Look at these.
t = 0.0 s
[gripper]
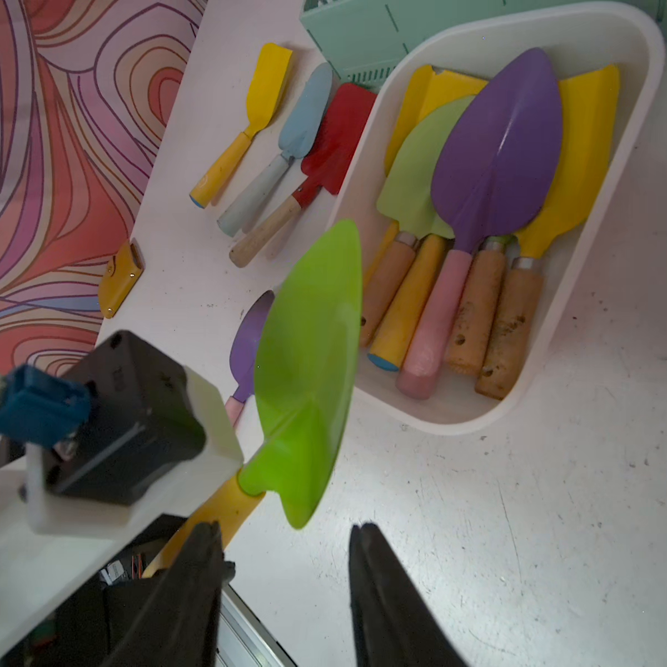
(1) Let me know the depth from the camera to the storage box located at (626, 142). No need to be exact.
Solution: roughly 19 centimeters
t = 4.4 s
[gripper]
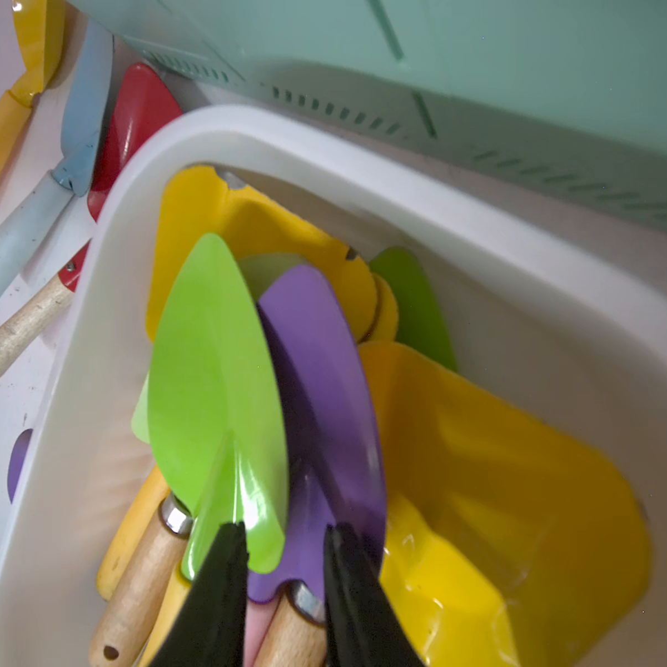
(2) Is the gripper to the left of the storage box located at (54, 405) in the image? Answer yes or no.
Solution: no
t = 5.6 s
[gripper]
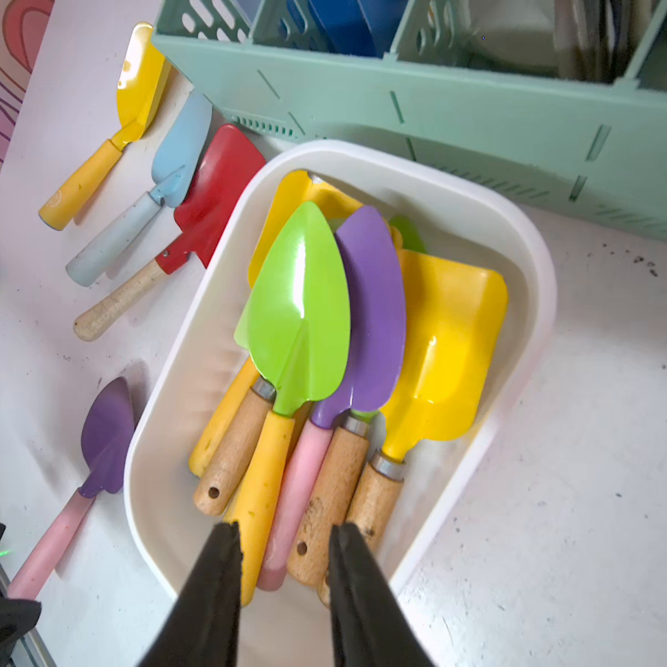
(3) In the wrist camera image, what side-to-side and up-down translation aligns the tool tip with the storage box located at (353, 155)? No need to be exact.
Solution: 3 centimeters right / 8 centimeters up
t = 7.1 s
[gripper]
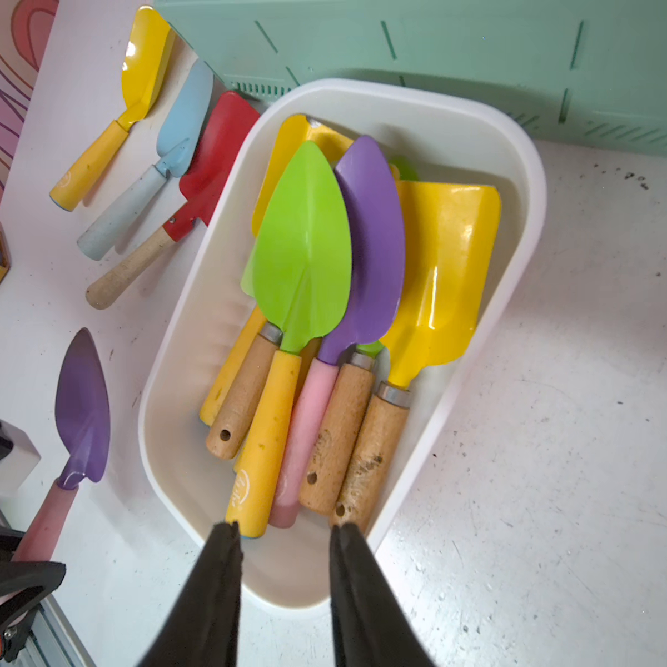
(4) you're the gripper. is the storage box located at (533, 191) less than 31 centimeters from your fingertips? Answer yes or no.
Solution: yes
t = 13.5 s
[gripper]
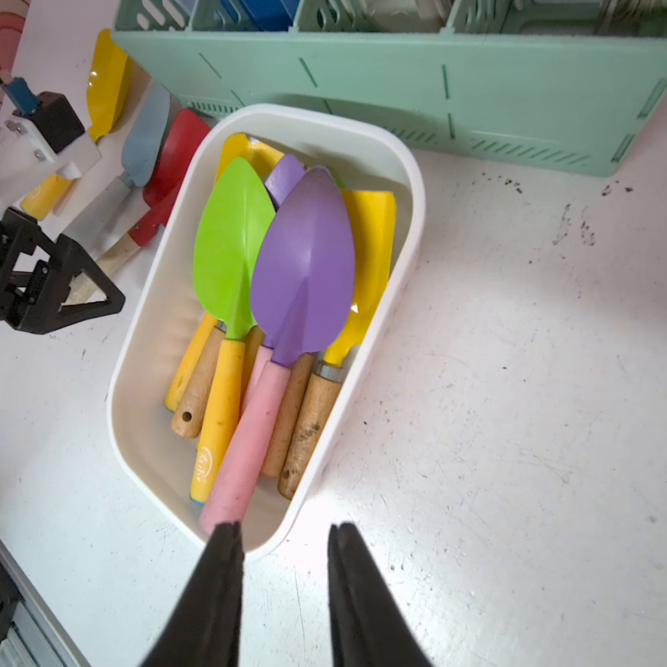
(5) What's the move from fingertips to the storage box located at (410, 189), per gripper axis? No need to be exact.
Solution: 6 centimeters right / 6 centimeters up / 14 centimeters forward
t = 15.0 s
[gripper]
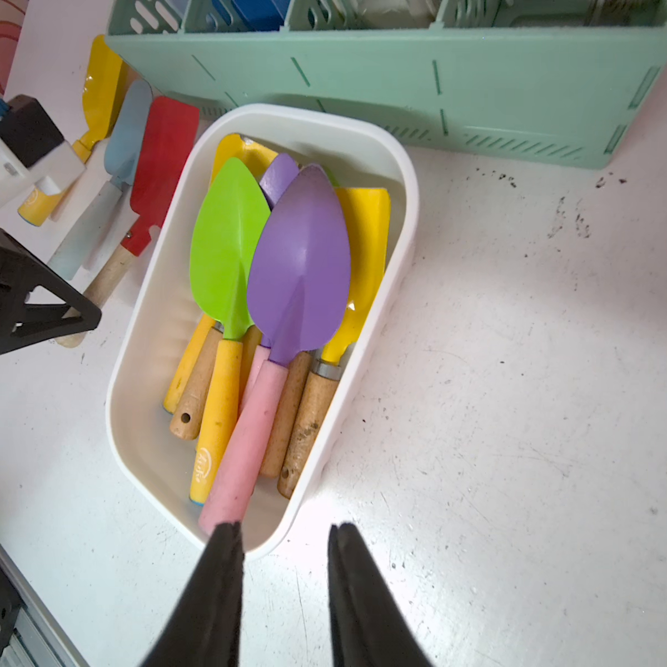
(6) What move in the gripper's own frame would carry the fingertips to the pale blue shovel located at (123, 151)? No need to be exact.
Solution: 17 centimeters left / 7 centimeters up / 35 centimeters forward
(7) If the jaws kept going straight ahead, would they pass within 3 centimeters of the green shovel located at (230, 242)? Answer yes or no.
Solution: no
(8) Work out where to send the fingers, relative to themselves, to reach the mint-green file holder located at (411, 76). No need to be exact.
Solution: 6 centimeters right / 11 centimeters up / 16 centimeters forward
